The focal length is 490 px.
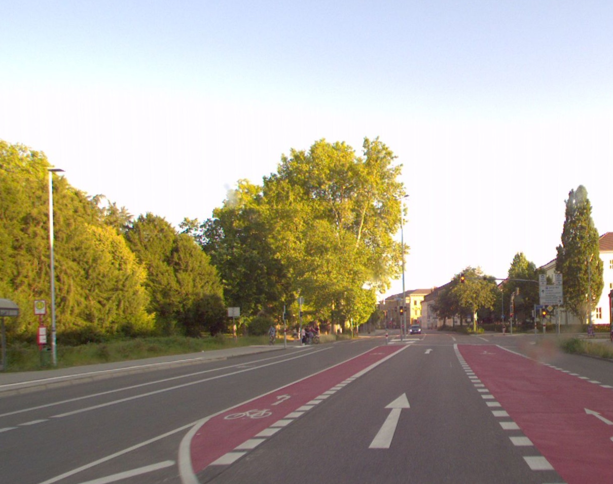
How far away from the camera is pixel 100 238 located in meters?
59.1

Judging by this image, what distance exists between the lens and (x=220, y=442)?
6520mm

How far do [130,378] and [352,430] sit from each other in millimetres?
13118

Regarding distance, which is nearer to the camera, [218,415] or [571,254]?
[218,415]

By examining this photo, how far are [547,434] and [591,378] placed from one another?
7.54 metres

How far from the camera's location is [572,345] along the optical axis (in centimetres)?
2415

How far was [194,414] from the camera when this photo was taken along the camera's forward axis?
9.12 metres

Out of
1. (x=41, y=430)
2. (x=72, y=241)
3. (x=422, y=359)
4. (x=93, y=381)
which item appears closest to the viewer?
(x=41, y=430)

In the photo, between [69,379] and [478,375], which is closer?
[478,375]

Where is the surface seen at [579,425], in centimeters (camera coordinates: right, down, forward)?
(388, 255, 610)

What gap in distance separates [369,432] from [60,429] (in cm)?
518

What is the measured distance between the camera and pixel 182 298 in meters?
63.3

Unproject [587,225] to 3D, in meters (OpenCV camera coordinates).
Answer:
(40.12, -2.96, 64.80)

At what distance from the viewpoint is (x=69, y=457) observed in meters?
6.52

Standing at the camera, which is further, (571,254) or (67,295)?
(571,254)

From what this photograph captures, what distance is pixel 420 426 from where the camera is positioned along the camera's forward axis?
21.8ft

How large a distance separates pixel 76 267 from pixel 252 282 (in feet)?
97.0

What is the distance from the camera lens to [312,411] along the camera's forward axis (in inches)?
332

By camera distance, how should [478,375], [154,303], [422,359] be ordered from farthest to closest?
[154,303] → [422,359] → [478,375]

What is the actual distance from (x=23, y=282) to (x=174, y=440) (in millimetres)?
46818

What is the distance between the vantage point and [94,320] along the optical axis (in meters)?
50.5

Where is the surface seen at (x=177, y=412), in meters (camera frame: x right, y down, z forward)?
(-2.31, 3.14, 9.55)

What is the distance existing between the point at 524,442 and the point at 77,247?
174 ft
